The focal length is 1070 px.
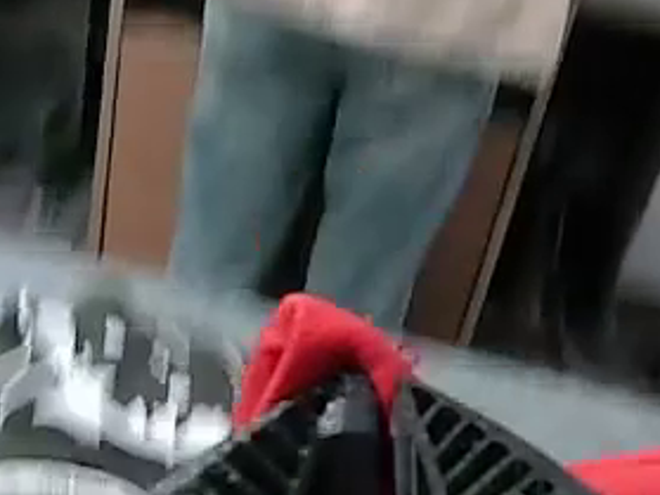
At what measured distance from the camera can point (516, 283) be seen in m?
1.884

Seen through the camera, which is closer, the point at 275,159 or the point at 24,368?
the point at 24,368

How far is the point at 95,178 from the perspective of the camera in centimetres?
138.1

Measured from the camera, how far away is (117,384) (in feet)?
1.542

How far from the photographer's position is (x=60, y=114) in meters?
2.064

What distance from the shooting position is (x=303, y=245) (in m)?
1.270

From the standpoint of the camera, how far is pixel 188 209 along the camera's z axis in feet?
4.072

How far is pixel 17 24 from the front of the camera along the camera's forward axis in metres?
2.056

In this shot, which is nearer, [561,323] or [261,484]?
[261,484]

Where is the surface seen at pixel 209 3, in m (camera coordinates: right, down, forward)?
(-0.126, -0.255, 1.130)

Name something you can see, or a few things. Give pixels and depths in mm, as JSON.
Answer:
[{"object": "dark cabinet", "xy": [639, 119], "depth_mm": 1689}]

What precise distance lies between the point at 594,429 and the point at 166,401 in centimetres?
27.5

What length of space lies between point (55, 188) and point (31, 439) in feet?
5.083

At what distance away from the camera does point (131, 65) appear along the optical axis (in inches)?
50.17

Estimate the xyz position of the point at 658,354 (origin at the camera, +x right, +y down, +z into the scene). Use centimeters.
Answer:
(56.1, 18.3, 180.6)

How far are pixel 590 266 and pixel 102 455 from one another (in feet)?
4.929

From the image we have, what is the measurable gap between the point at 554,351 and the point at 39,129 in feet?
3.397
